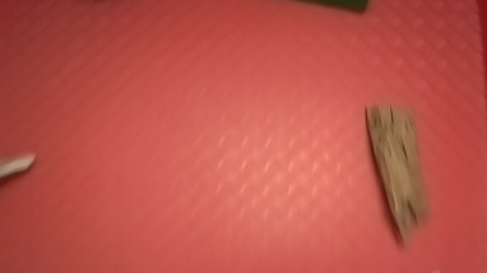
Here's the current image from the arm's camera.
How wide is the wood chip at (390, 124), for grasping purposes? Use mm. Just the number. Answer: 19
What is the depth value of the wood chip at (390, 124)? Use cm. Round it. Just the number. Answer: 20
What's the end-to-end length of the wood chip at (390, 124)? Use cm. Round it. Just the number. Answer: 6
